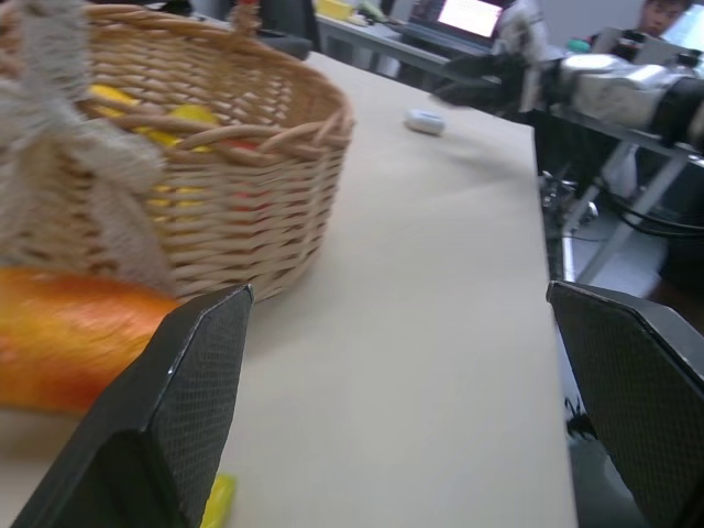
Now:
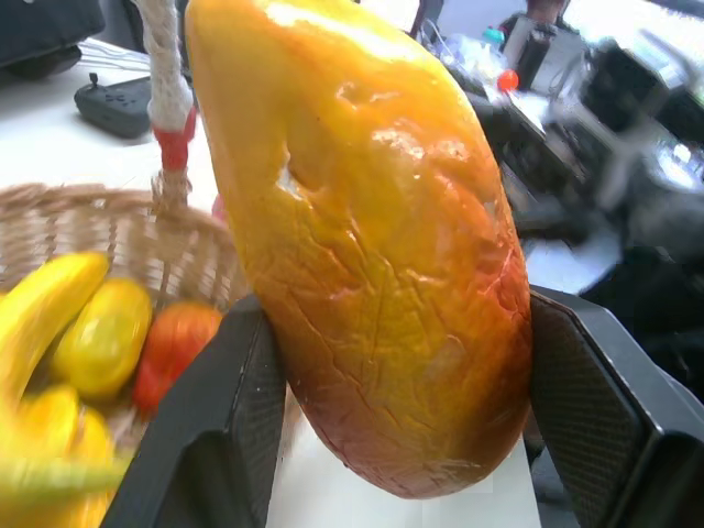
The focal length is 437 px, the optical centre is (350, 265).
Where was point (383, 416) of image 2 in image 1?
out of view
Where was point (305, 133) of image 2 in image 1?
out of view
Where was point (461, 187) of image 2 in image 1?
out of view
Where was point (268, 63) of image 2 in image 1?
out of view
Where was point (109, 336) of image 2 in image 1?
hidden
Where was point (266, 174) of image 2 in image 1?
out of view
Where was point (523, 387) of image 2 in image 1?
out of view
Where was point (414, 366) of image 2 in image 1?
out of view
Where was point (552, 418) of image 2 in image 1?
on the gripper
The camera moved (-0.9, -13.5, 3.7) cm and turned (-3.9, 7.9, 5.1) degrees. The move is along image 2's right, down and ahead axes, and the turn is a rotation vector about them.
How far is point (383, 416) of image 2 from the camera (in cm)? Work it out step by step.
Match in image 1: out of view, so can't triangulate
Estimated depth ≈ 7.3 cm
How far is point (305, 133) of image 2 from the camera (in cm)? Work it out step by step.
Match in image 1: out of view, so can't triangulate
Estimated depth ≈ 6.5 cm
